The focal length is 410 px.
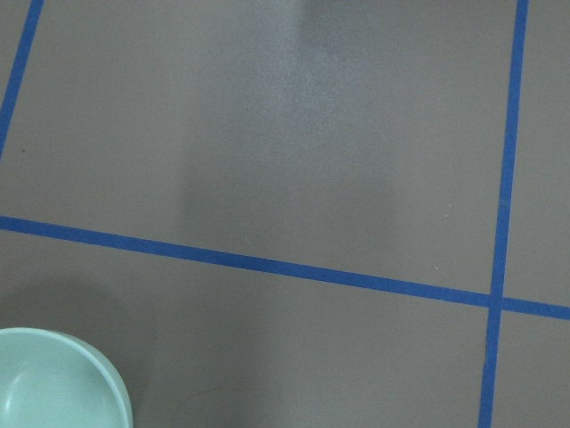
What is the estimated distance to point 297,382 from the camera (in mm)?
306

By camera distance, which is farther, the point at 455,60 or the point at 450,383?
the point at 455,60

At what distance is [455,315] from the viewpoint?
1.041ft

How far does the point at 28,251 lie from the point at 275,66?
23.8cm

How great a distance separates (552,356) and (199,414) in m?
0.273

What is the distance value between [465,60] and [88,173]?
0.317 meters

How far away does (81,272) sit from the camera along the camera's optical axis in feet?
1.008

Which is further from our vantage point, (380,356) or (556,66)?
(556,66)

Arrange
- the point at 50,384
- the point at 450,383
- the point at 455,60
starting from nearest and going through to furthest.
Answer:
the point at 50,384
the point at 450,383
the point at 455,60

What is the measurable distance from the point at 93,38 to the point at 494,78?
0.329m

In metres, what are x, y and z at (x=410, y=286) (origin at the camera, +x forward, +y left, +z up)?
(0.318, -0.097, -0.057)

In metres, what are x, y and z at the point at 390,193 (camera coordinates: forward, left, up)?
(0.326, -0.083, 0.015)

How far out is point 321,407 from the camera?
305mm

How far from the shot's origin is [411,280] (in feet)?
1.046

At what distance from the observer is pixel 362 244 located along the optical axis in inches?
12.60

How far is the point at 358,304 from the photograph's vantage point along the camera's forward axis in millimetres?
315

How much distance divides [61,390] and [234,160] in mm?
206

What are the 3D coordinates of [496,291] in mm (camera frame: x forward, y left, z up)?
(321, -165, -61)

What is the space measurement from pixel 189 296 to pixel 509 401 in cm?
25.6

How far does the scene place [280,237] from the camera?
318 mm

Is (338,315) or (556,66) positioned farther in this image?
(556,66)

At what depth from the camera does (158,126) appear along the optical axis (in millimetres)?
323

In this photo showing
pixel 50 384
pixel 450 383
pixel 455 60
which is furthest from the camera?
pixel 455 60
